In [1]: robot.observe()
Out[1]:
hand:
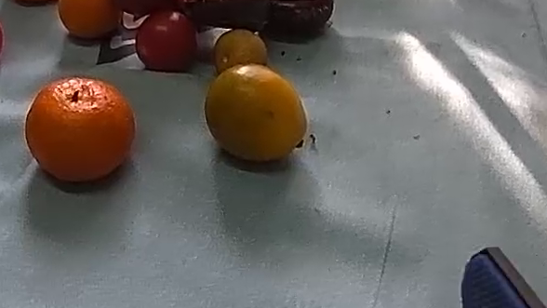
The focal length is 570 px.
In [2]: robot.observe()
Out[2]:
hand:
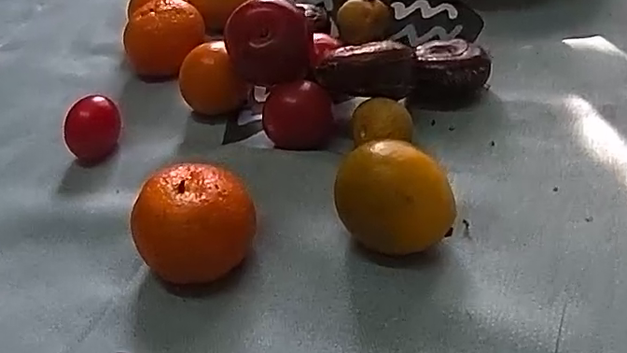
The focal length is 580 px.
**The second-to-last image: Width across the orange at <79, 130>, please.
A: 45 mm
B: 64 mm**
A

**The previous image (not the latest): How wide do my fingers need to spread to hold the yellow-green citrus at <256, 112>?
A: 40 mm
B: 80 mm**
A

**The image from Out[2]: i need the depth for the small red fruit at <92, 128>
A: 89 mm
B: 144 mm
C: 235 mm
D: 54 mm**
C

